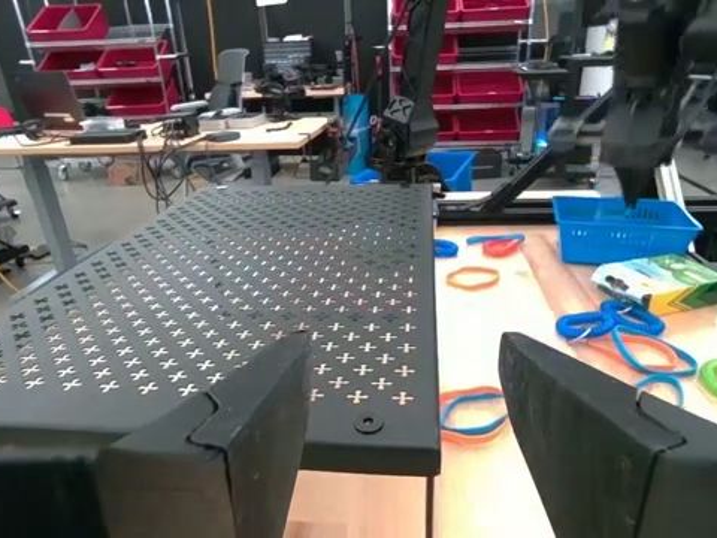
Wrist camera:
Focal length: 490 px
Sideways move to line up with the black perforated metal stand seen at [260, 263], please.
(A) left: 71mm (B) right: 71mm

(A)

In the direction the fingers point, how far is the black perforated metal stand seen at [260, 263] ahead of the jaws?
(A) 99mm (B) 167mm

(B)

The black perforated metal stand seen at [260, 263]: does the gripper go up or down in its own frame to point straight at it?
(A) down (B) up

(A)

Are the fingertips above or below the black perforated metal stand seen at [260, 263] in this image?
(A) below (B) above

(A)

